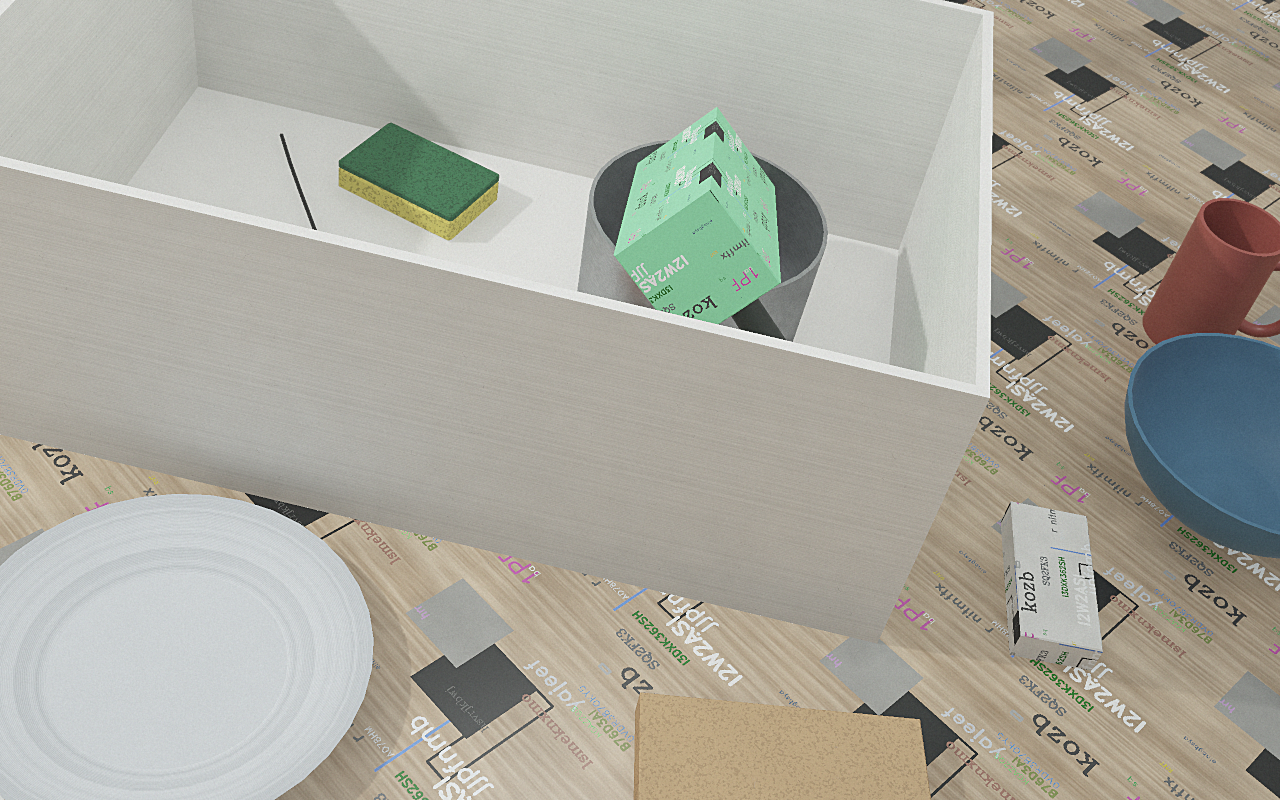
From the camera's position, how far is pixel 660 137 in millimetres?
1156

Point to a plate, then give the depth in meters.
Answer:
[176, 654], 0.830 meters

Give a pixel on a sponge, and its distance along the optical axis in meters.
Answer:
(418, 180), 1.119 meters

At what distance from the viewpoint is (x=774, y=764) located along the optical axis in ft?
2.689

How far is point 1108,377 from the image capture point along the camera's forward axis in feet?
3.691

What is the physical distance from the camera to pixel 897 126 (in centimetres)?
111.2

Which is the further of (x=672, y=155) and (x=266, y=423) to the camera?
(x=672, y=155)

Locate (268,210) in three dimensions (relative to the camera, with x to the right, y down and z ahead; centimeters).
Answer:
(-27.9, -14.3, 110.8)

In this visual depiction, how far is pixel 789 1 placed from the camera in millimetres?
1057

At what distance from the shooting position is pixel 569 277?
3.631 feet

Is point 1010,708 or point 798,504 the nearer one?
point 798,504

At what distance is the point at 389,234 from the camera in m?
1.110

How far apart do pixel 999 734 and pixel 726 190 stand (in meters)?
0.365

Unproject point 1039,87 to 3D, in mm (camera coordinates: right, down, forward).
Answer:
(381, -298, 1405)

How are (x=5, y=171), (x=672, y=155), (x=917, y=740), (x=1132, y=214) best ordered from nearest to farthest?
(x=5, y=171) → (x=917, y=740) → (x=672, y=155) → (x=1132, y=214)

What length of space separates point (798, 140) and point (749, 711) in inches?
19.02

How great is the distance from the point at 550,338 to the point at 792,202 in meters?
0.357

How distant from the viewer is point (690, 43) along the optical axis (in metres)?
1.094

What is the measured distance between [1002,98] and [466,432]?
754 mm
